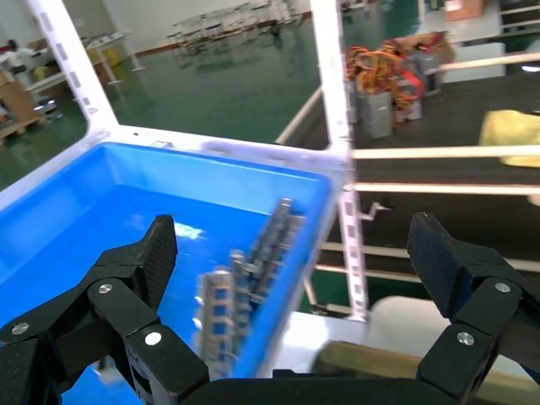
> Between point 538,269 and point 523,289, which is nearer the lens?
point 523,289
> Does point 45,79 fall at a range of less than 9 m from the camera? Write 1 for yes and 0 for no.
1
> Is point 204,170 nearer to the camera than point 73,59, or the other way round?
point 204,170
